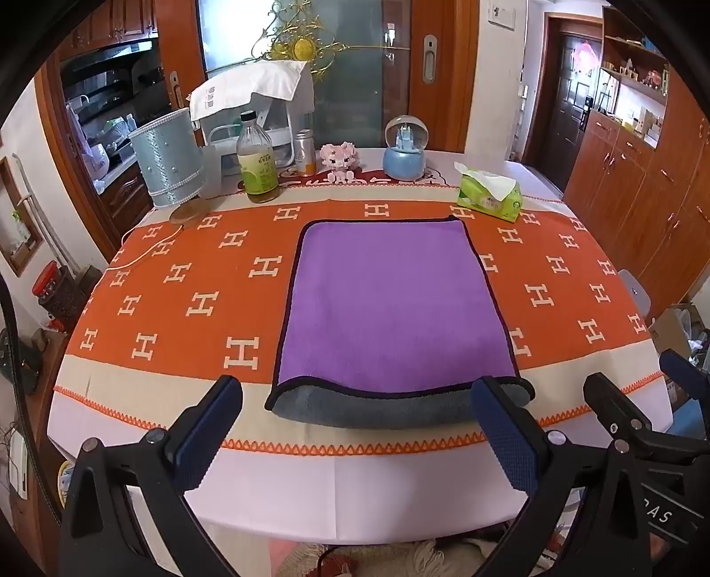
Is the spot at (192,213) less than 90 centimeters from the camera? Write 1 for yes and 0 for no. 1
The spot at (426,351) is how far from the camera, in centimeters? about 30.9 centimeters
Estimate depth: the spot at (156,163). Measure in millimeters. about 363 millimeters
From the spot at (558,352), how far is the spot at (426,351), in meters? about 0.202 meters
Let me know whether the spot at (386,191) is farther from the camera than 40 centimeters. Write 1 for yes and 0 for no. 1
